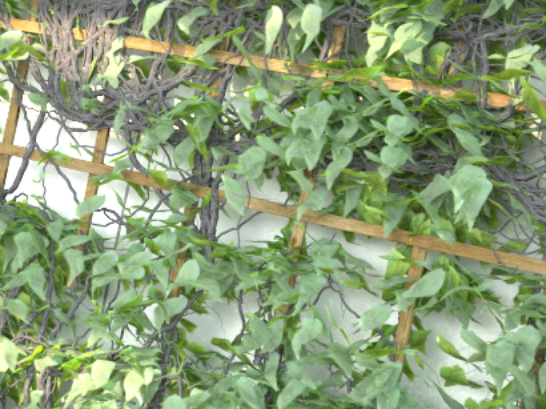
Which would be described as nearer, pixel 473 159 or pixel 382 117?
pixel 473 159

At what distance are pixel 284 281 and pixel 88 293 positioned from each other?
48 cm

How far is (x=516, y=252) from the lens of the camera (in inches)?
68.4

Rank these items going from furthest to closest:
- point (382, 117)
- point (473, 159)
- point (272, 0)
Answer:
point (272, 0) → point (382, 117) → point (473, 159)

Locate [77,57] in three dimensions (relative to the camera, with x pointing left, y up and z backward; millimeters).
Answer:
(345, 259, -2062)

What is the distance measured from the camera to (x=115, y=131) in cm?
201

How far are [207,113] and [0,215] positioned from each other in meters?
0.43

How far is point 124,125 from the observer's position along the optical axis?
2006mm

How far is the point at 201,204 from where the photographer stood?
1922 millimetres

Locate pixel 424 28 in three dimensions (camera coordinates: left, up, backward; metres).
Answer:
(-0.23, 0.27, -1.79)

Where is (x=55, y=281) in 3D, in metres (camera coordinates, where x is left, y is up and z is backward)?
(0.39, -0.14, -2.09)

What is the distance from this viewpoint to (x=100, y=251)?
80.0 inches

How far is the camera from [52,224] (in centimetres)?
203

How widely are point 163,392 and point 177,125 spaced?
0.44 meters

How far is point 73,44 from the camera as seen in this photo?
6.77 ft

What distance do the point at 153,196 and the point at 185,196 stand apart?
9.0 inches

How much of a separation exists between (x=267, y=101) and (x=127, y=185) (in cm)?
38

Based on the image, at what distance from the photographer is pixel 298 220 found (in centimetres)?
181

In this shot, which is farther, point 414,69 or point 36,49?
point 36,49

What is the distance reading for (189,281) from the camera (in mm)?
1824

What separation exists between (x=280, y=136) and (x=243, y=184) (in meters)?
0.27

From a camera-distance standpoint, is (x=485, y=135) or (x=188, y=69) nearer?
(x=485, y=135)

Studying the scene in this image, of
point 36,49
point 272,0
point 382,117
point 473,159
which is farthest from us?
point 36,49
